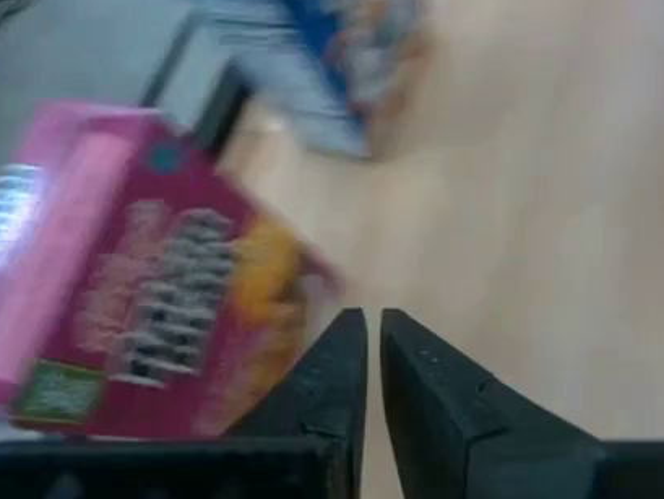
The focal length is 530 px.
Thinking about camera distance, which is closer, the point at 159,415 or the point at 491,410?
the point at 491,410

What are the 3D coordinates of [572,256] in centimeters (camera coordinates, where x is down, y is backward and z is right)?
(0.2, -19.1, 8.7)

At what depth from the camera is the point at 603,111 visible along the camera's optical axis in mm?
205

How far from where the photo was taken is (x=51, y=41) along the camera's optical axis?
2.07 m

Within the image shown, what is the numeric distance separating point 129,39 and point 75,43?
0.899ft

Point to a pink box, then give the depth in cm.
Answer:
(125, 308), 12.1 cm

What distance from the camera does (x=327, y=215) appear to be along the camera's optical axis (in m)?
0.23

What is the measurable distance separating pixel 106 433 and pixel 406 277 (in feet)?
0.41

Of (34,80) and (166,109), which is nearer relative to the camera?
(166,109)

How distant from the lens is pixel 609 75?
208 millimetres

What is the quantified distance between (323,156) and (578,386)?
0.465 feet

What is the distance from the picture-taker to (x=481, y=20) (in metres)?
0.24

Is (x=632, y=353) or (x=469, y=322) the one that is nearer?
(x=632, y=353)

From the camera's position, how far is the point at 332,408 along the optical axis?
0.07m

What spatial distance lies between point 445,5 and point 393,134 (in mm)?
72

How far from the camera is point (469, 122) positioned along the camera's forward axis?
0.22 metres

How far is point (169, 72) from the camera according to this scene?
1.76 meters

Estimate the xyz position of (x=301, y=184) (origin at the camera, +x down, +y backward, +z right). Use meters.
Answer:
(-0.030, -0.244, -0.014)
